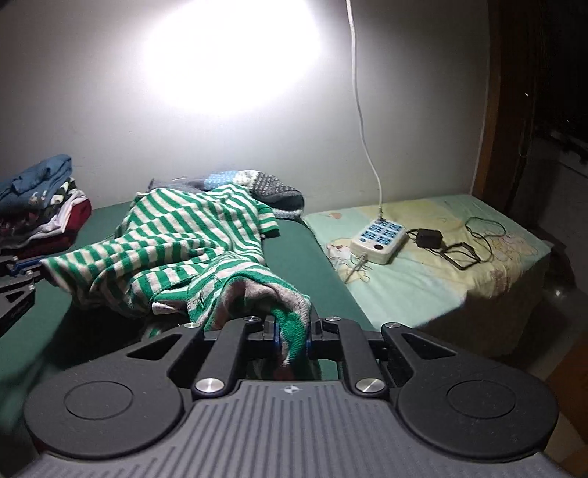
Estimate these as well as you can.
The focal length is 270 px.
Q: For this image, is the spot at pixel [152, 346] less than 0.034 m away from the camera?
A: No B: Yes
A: A
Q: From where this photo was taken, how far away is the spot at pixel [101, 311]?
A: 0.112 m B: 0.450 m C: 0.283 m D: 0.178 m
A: C
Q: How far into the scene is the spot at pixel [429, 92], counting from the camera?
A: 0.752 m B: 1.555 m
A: A
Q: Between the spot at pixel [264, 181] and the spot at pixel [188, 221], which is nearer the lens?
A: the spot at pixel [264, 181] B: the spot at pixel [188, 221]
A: B
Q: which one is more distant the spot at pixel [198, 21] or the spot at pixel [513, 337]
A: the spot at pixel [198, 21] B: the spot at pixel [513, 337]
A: B
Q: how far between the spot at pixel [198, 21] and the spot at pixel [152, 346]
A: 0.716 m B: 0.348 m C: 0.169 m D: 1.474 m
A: A
